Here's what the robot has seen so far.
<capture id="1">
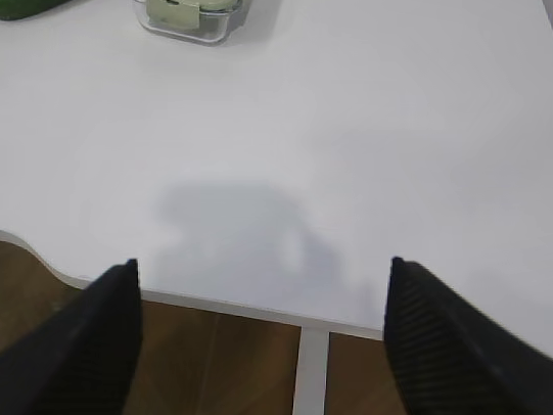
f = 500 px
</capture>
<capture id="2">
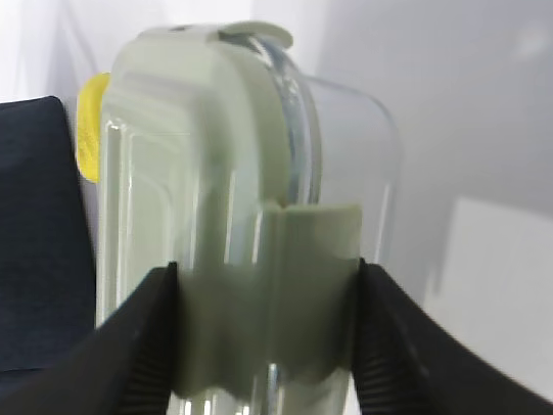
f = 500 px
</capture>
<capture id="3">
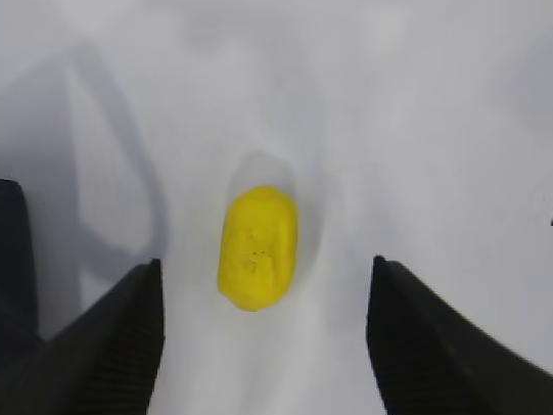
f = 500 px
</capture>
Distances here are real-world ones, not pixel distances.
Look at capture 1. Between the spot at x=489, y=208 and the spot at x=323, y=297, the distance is 0.160 m.
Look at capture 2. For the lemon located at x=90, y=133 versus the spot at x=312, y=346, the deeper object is the lemon located at x=90, y=133.
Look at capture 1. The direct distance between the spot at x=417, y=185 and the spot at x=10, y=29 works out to 0.374 m.
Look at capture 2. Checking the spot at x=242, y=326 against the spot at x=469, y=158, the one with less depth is the spot at x=242, y=326.
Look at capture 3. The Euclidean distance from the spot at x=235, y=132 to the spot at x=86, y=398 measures 0.289 m.
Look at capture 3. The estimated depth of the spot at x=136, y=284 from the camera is 0.103 m.
